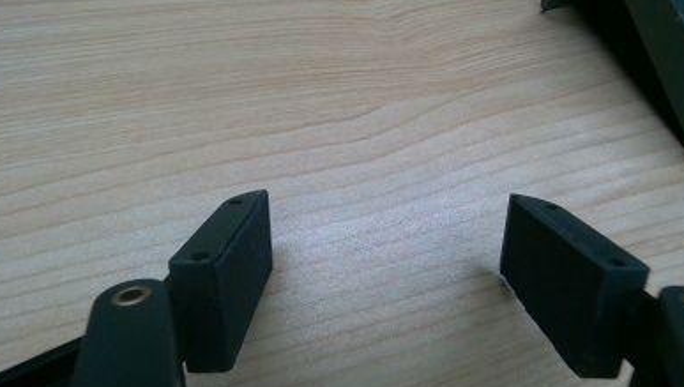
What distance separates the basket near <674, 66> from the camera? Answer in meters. 0.127 meters
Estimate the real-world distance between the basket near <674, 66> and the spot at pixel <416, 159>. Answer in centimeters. 9.3 centimeters
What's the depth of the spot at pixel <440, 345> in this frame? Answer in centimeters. 10.0 centimeters
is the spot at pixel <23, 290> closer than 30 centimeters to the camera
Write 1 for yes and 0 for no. 1
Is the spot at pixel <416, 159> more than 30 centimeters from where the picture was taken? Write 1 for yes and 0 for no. 0
